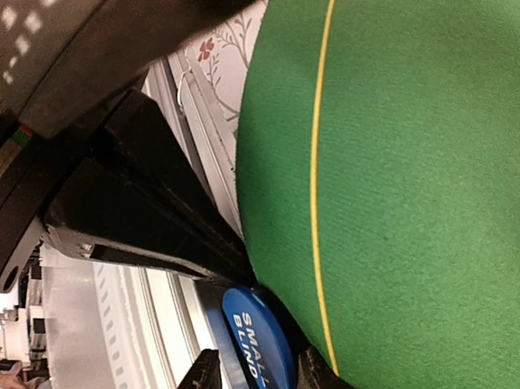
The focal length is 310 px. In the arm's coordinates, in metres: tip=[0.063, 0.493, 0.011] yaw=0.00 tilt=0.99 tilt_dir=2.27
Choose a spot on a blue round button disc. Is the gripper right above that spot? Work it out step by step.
Blue round button disc: at (258, 331)
Spot straight below the gripper: (260, 360)
Error right in the image ≈ 0.002 m
Error up in the image ≈ 0.011 m
Image right, in the arm's axes = (cos(yaw), sin(yaw)) = (cos(0.00), sin(0.00)) = (1.000, 0.000)
Image up, in the arm's axes = (-sin(yaw), cos(yaw)) = (0.000, 1.000)
Move = error right × image right + error up × image up = 0.002 × (1.000, 0.000) + 0.011 × (0.000, 1.000) = (0.002, 0.011) m
New position = tip + move = (0.063, 0.493) + (0.002, 0.011) = (0.065, 0.504) m
Distance to move = √(0.002² + 0.011²) = 0.011 m
Lined up (within 0.02 m)? 0.011 < 0.02, so yes
